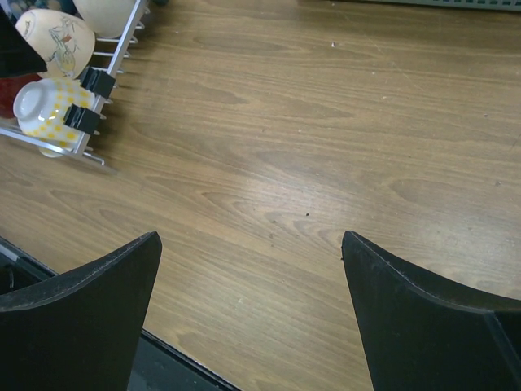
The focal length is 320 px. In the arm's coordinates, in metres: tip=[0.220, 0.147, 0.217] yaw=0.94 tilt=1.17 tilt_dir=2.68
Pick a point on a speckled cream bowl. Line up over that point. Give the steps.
Speckled cream bowl: at (42, 103)
Spot straight below the gripper: (330, 263)
Gap right in the image ~ -0.339 m
Gap up in the image ~ 0.208 m
Image right, in the arm's axes = (cos(yaw), sin(yaw)) = (cos(0.94), sin(0.94)) = (0.590, 0.808)
Image up, in the arm's axes = (-sin(yaw), cos(yaw)) = (-0.808, 0.590)
Move = gap right * image right + gap up * image up = -0.339 * (0.590, 0.808) + 0.208 * (-0.808, 0.590) = (-0.368, -0.151) m
New position = tip + move = (0.220, 0.147) + (-0.368, -0.151) = (-0.148, -0.004) m
Length of the move = sqrt((-0.368)**2 + (-0.151)**2) = 0.398 m
Lined up to begin with (within 0.02 m)? 0.398 >= 0.02, so no
